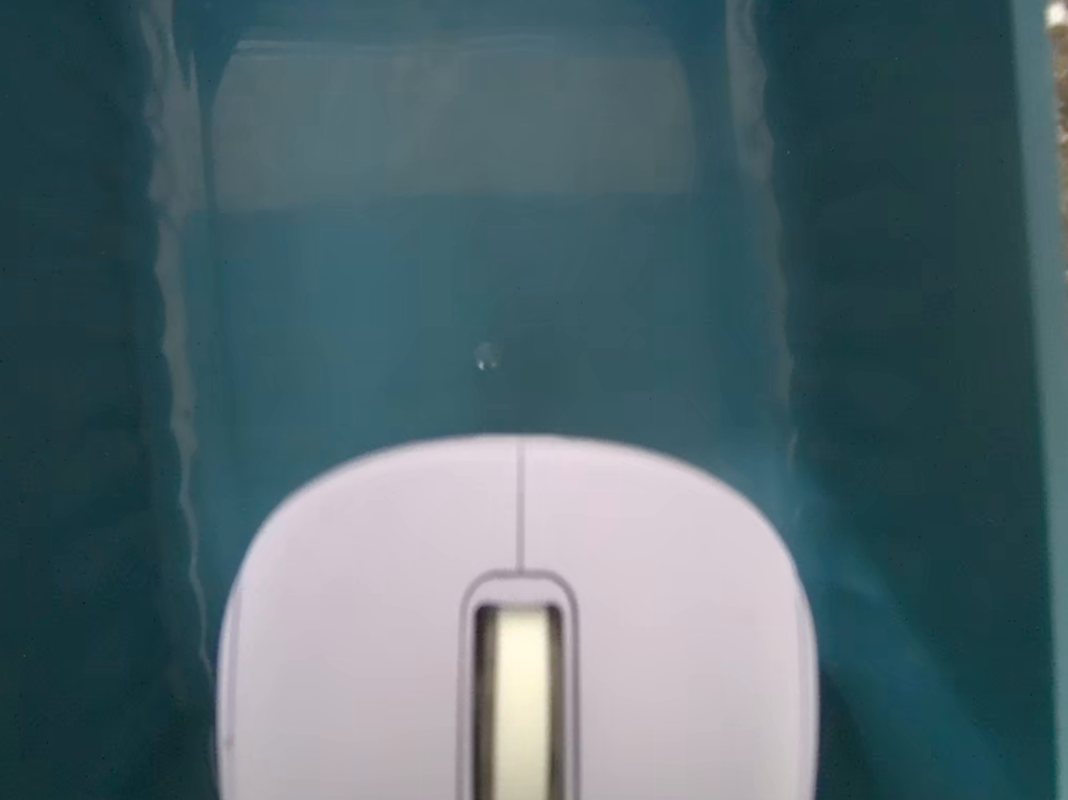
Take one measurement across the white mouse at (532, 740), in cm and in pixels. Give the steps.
Real size ≈ 5.5 cm
Edges: (218, 740), (815, 740)
Size in the image = 815 − 218 = 597 px
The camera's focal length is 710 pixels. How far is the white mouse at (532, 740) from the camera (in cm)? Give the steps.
Distance = focal length × real size ÷ size in the image = 710 × 5.5 ÷ 597 = 6.5 cm
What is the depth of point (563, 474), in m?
0.07
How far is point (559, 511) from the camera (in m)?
0.07
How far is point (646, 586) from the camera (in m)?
0.07
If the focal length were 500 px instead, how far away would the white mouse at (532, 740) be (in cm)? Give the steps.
Distance = focal length × real size ÷ size in the image = 500 × 5.5 ÷ 597 = 4.6 cm
